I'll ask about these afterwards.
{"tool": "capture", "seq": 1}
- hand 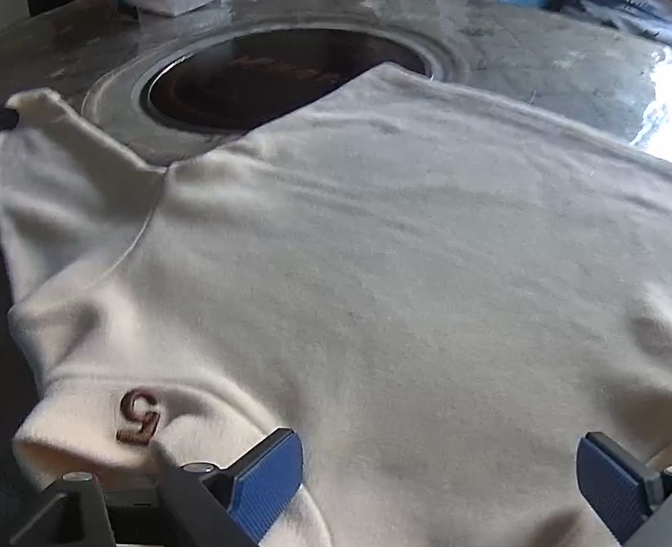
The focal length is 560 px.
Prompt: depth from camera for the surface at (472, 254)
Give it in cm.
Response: 24 centimeters

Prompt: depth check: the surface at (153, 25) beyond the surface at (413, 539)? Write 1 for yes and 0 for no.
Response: 1

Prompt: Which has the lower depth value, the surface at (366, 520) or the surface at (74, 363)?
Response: the surface at (366, 520)

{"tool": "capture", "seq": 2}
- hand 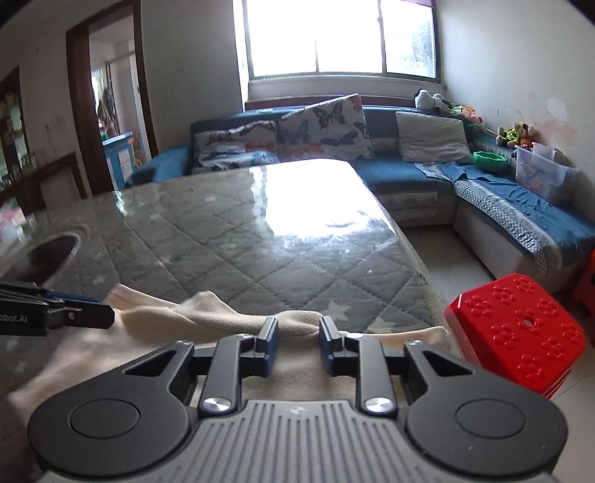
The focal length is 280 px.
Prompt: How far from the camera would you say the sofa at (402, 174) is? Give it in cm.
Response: 152 centimeters

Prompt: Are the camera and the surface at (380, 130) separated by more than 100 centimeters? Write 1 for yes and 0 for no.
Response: 1

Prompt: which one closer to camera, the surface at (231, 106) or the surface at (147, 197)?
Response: the surface at (147, 197)

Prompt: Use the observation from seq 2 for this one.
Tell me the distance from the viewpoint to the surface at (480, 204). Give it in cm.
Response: 119 centimeters

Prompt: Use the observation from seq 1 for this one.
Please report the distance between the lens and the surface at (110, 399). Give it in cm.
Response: 18 centimeters

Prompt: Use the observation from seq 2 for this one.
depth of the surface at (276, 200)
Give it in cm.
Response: 41 centimeters

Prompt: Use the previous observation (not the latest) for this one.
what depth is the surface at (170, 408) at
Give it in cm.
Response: 18 centimeters

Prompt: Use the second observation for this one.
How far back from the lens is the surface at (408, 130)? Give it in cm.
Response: 180 centimeters

